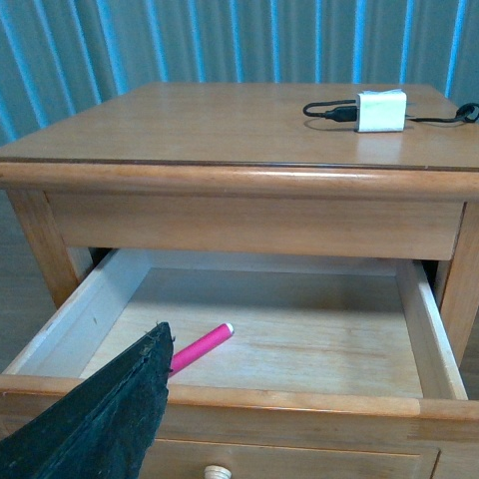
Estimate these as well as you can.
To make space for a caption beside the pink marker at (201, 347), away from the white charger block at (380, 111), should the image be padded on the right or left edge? left
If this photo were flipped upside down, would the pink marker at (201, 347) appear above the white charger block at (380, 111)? yes
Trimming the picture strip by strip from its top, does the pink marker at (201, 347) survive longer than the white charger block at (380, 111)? yes
